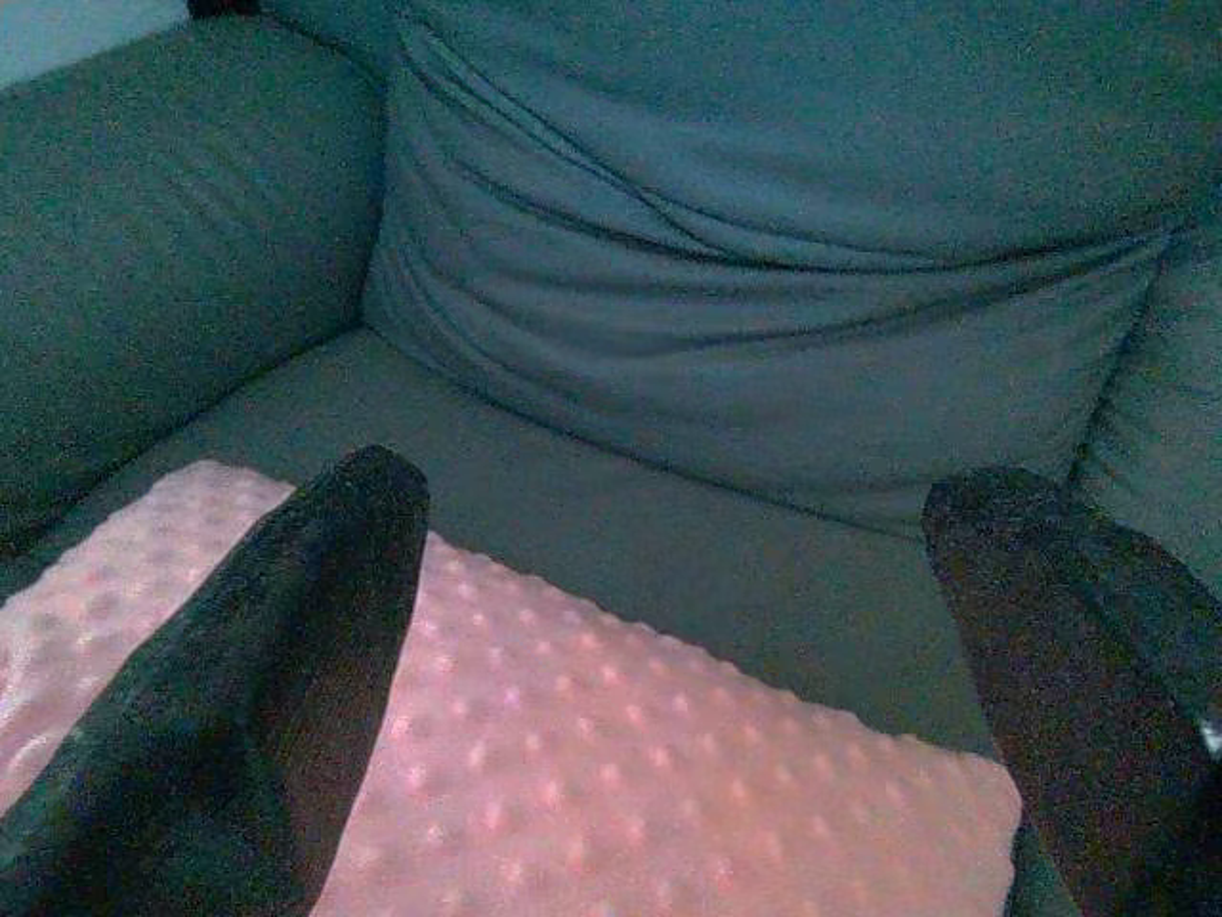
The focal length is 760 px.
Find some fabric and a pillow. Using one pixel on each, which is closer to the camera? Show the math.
Fabric: at (749, 249), depth ≈ 44.7 cm
Pillow: at (569, 763), depth ≈ 24.4 cm
Comparison: 24.4 < 44.7
Closer: pillow
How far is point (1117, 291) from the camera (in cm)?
43.6
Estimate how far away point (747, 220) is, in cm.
44.0
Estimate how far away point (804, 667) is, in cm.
40.8
